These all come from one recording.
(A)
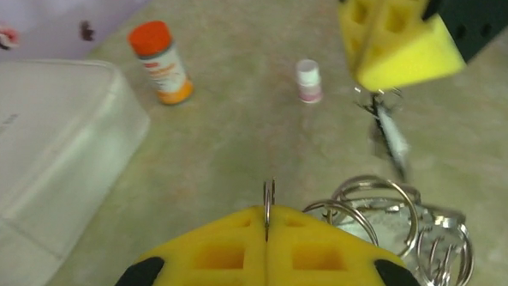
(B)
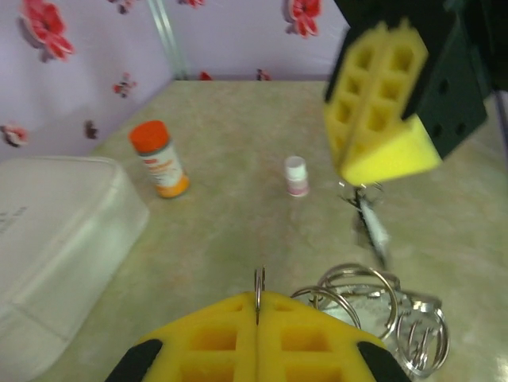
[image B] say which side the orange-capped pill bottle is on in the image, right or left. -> left
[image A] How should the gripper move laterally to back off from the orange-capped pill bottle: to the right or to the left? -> right
